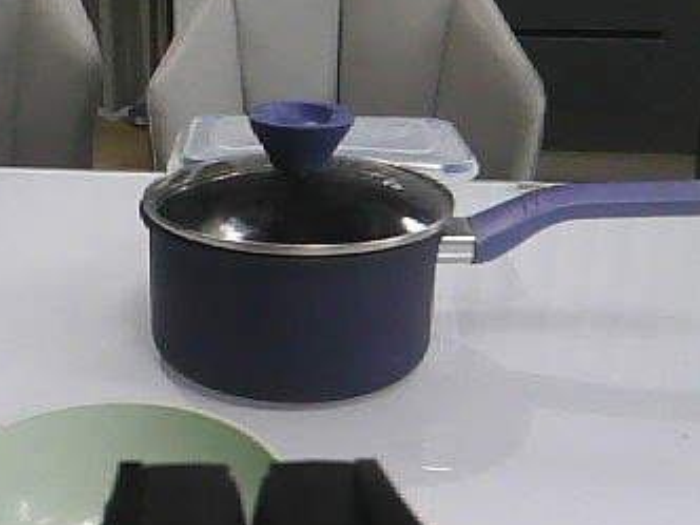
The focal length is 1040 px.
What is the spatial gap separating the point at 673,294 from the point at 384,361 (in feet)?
0.846

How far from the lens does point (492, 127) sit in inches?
52.49

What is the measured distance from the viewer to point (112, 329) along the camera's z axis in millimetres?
620

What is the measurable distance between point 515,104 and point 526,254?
57.1cm

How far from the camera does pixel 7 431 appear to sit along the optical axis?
408 millimetres

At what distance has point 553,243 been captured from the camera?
801 mm

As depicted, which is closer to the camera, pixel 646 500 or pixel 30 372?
pixel 646 500

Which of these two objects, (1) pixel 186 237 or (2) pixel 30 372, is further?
(2) pixel 30 372

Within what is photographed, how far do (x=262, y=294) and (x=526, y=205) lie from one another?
0.163m

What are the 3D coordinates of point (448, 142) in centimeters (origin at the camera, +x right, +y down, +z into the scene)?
(6.8, -8.5, 74.7)

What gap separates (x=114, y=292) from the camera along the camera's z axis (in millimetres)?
674

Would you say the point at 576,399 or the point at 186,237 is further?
the point at 576,399

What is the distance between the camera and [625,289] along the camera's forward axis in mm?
724

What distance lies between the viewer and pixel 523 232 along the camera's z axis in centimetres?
59.0

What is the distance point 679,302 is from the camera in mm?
710

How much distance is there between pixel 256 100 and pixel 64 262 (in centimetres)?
69.6

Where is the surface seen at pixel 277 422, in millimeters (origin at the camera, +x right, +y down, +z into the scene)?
(-37, 82, 531)
